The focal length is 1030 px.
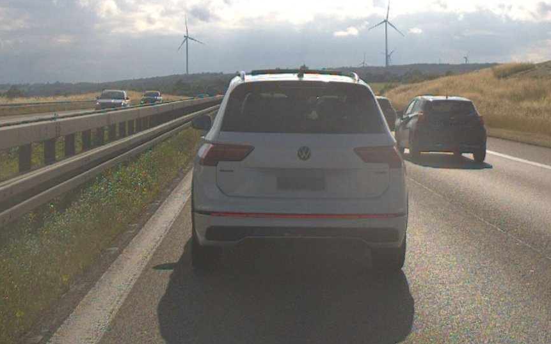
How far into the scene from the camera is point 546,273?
882cm

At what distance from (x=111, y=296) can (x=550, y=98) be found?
6590 cm

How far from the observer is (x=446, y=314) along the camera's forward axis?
7.42 m

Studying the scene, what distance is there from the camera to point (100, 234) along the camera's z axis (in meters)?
10.3

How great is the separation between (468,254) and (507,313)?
7.99ft

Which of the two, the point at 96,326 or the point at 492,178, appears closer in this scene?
the point at 96,326

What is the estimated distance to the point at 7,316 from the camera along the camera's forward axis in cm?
670

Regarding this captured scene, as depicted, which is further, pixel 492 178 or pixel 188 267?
pixel 492 178

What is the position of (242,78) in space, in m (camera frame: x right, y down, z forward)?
(-0.26, -0.71, 8.25)

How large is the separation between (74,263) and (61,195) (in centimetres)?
174

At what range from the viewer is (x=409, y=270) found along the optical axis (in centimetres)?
858

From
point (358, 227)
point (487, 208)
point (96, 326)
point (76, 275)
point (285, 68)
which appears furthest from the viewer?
point (487, 208)

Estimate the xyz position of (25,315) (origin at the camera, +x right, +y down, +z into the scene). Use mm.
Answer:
(-1641, 895, 6889)

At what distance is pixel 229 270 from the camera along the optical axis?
8.22 meters

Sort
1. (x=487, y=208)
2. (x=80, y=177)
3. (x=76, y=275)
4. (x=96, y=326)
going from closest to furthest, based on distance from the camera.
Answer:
(x=96, y=326) → (x=76, y=275) → (x=80, y=177) → (x=487, y=208)

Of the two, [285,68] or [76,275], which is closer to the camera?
[76,275]

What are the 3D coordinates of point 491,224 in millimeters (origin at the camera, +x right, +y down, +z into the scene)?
(2498, 580, 11996)

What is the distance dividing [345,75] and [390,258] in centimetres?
144

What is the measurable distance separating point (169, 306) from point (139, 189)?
7058 millimetres

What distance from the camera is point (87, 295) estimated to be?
308 inches

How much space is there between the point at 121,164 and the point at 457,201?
5.12 meters

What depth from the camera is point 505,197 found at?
50.0 feet

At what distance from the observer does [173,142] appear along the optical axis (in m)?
22.1
